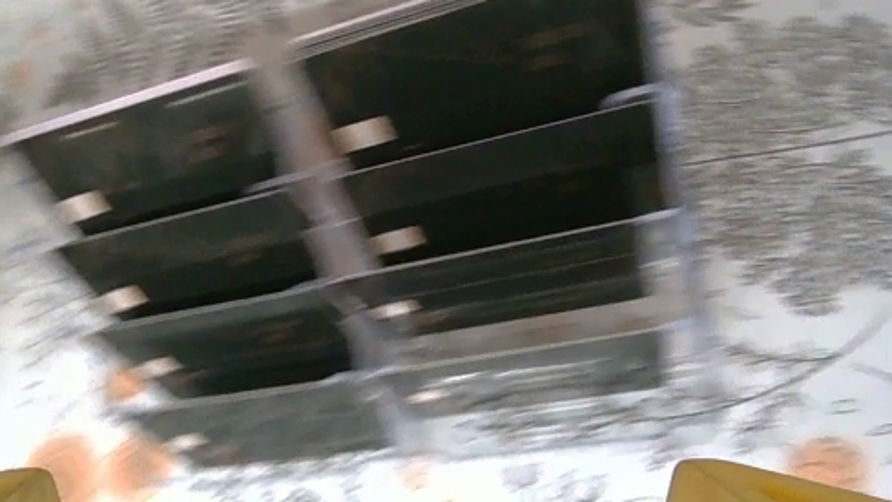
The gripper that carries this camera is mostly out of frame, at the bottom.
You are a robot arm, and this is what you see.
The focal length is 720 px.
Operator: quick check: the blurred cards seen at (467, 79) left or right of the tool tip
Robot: Right.
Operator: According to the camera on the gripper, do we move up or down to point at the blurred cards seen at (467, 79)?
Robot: Up.
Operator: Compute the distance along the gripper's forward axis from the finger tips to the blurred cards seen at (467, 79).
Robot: ~11.1 centimetres.
